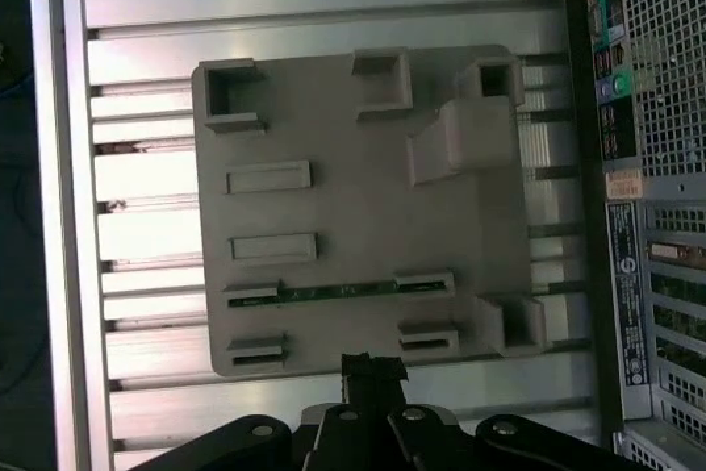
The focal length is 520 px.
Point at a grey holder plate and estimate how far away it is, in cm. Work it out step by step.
Location: (341, 198)
Edge pixels: (201, 221), (525, 197)
Apparent span = √((525 − 201)² + (221 − 197)²) = 325 px
Actual span ≈ 21.6 cm
Depth = focal length × actual span ÷ apparent span = 520 × 21.6 ÷ 325 = 34.6 cm
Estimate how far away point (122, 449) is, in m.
0.347
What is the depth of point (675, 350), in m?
0.306
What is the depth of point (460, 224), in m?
0.347
